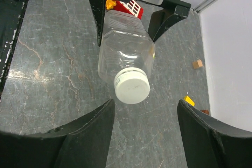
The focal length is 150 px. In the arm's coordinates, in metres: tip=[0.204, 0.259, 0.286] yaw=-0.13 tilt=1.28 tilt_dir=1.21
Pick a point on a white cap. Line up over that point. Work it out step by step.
White cap: at (132, 90)
Spot straight below the gripper: (127, 106)
Gap right in the picture ≈ -0.003 m
Gap up in the picture ≈ 0.016 m
Picture right, in the arm's axes = (cos(yaw), sin(yaw)) = (cos(-0.13), sin(-0.13)) = (0.992, -0.130)
Picture up, in the arm's axes = (-sin(yaw), cos(yaw)) = (0.130, 0.992)
Move = gap right · picture right + gap up · picture up = -0.003 · (0.992, -0.130) + 0.016 · (0.130, 0.992) = (-0.001, 0.016) m
New position = tip + move = (0.204, 0.259) + (-0.001, 0.016) = (0.203, 0.275) m
Distance to move = √((-0.001)² + 0.016²) = 0.016 m
Lined up already (within 0.02 m)? 0.016 < 0.02, so yes
